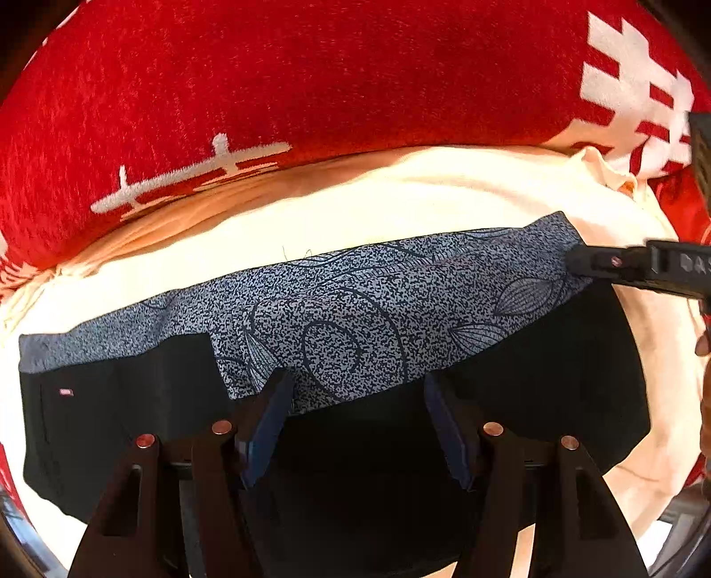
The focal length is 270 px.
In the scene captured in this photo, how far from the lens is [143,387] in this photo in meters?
0.127

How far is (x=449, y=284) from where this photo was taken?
15.1 centimetres

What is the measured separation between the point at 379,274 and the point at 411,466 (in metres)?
0.104

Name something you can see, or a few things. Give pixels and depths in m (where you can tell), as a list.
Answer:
- red blanket (311, 80)
- grey patterned waistband (356, 320): 0.146 m
- cream cloth (400, 209)

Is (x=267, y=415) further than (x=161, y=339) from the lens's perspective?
No

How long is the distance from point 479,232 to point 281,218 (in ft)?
0.392

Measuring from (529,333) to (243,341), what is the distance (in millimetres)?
164

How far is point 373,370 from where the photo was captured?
13.9cm

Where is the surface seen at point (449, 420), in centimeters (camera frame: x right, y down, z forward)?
(3.5, 4.4, 9.1)

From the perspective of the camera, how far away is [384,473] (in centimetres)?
11.7

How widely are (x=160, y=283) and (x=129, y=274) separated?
3.8 centimetres

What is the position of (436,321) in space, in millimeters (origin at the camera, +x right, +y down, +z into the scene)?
(44, 11, 147)

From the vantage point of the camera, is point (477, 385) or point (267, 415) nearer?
point (267, 415)

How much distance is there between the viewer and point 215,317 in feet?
0.467

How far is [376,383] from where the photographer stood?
0.137m

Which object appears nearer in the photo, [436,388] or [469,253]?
[436,388]

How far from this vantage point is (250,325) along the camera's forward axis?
0.465 ft

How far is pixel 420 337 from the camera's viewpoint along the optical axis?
0.144 m
